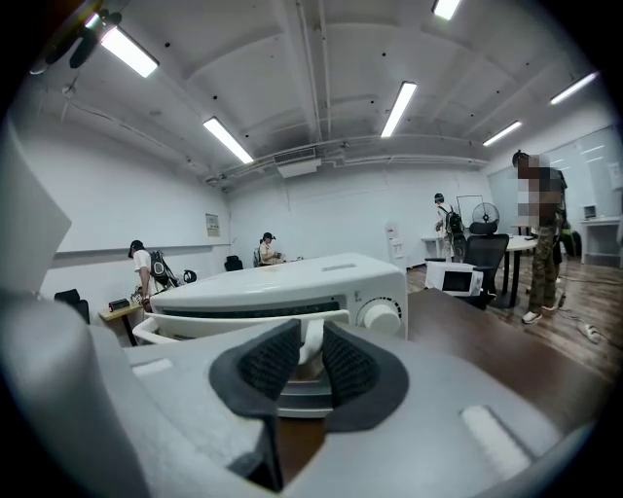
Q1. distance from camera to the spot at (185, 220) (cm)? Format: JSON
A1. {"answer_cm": 240}

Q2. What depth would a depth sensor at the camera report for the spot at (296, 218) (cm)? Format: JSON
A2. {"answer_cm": 373}

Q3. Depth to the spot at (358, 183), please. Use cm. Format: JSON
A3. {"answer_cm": 350}

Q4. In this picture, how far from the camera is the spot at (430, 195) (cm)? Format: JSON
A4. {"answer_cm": 328}

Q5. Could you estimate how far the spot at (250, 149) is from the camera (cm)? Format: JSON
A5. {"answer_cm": 287}

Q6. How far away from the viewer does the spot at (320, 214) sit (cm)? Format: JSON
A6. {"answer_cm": 365}

